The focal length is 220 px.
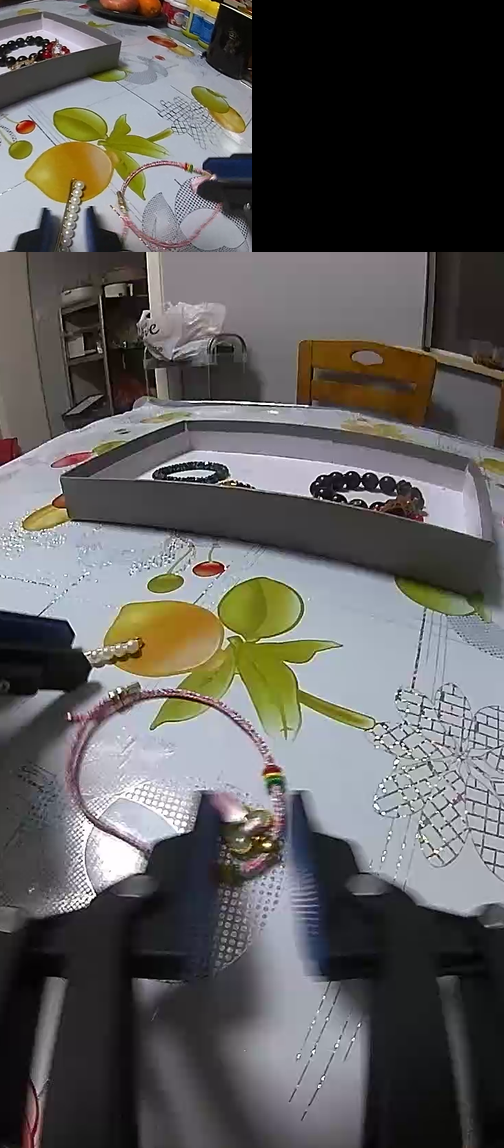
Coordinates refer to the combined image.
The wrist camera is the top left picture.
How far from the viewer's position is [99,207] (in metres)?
0.131

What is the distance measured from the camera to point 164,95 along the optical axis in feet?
0.822

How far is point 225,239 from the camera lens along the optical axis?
0.132 meters

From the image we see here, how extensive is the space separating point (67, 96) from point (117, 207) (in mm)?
126

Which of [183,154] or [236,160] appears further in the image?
[183,154]

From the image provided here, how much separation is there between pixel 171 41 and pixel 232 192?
0.366 m

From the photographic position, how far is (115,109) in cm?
21.1

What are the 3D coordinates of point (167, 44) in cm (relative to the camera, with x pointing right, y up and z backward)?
(8.7, 15.8, -40.4)

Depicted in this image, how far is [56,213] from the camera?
0.122 meters

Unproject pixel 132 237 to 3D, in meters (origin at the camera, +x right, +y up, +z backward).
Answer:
(0.006, -0.066, -0.121)

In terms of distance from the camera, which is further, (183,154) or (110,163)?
(183,154)

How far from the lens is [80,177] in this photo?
5.72 inches

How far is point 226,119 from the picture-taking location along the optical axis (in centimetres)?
24.6

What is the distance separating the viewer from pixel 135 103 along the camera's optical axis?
0.225 m

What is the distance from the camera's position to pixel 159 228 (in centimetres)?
12.9

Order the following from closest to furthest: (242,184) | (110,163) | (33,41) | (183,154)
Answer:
(242,184)
(110,163)
(183,154)
(33,41)

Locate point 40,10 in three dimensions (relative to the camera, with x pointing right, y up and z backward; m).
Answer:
(-0.199, 0.312, -0.491)

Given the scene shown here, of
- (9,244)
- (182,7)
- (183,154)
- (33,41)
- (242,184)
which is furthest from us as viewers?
(182,7)

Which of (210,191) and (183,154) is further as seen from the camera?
(183,154)

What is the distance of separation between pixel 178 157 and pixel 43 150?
0.109 metres

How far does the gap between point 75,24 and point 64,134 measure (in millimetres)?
208

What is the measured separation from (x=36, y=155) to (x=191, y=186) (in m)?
0.121

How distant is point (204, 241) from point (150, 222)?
4.1 cm
